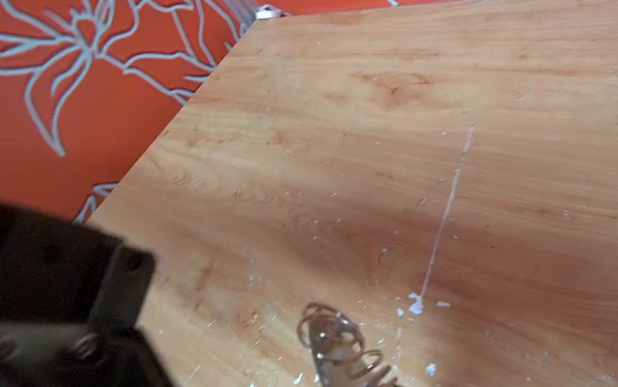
(1) Which is the more faraway one, the point at (x=509, y=85) or the point at (x=579, y=111)?
Solution: The point at (x=509, y=85).
(2) How far away from the viewer does the point at (x=269, y=126) sit?
Solution: 54.3 centimetres.
(3) depth from camera for the point at (x=319, y=120)
Solution: 48.8 centimetres.
(4) Need depth of the point at (x=315, y=261) from the camera.
Solution: 36.2 centimetres.
(5) Estimate depth: the point at (x=404, y=299).
Solution: 28.9 centimetres.
(6) Please tell me the depth of the point at (x=612, y=142) as seen from the camera.
Solution: 25.6 centimetres.
(7) Checking: how far is the point at (x=315, y=261) from the point at (x=404, y=299)?
Solution: 10.1 centimetres.
(8) How far is the point at (x=509, y=85) to the point at (x=269, y=126)?
Solution: 31.8 centimetres.
